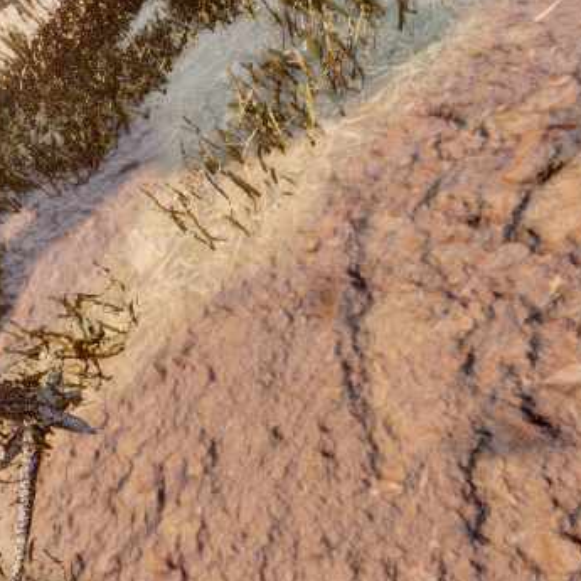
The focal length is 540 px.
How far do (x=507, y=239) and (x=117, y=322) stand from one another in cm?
276

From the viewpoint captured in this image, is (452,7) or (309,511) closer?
(309,511)

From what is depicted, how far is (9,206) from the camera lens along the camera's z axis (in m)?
6.90

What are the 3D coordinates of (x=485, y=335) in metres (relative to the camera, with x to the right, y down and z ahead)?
(0.94, 0.25, 2.78)

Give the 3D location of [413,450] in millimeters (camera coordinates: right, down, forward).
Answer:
(587, 788, 2617)

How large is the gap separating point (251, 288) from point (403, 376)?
1357 millimetres

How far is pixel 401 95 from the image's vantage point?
13.4 ft

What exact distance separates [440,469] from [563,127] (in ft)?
6.49

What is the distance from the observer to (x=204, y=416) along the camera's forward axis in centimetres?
338

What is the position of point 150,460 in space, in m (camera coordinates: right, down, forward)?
(-0.94, 1.14, 3.39)

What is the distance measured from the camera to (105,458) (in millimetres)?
3594

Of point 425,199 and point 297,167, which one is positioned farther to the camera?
point 297,167

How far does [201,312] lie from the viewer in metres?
3.94

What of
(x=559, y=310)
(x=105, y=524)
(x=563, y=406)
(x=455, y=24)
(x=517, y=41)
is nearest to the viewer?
(x=563, y=406)

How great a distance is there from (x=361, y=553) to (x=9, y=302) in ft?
15.4

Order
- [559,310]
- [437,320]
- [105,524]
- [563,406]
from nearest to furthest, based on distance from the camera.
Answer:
1. [563,406]
2. [559,310]
3. [437,320]
4. [105,524]

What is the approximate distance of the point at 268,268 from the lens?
151 inches

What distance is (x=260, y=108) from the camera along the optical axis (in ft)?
16.3

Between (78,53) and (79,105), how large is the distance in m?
3.79

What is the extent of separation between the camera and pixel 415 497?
2.48 meters

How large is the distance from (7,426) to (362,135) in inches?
143

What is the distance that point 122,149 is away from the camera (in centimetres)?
603

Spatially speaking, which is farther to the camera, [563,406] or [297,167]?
[297,167]
